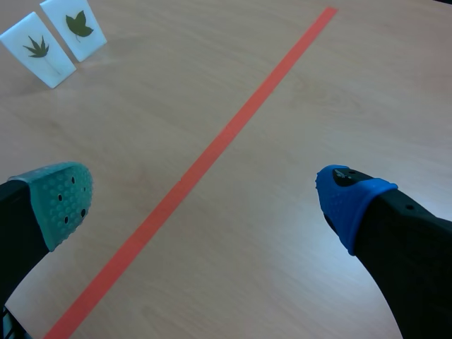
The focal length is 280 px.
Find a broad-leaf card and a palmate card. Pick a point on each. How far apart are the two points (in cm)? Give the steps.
Broad-leaf card: pixel (78, 27), depth ≈ 41.7 cm
Palmate card: pixel (39, 48), depth ≈ 38.3 cm
Offset in the image plane ≈ 6.0 cm
Depth offset = 41.7 − 38.3 = 3.4 cm
Straight-line distance = √(offset in the image plane² + depth offset²) = √(6.0² + 3.4²) = 6.9 cm
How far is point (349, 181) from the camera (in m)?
0.091
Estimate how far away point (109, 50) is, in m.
0.463
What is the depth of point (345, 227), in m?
0.094
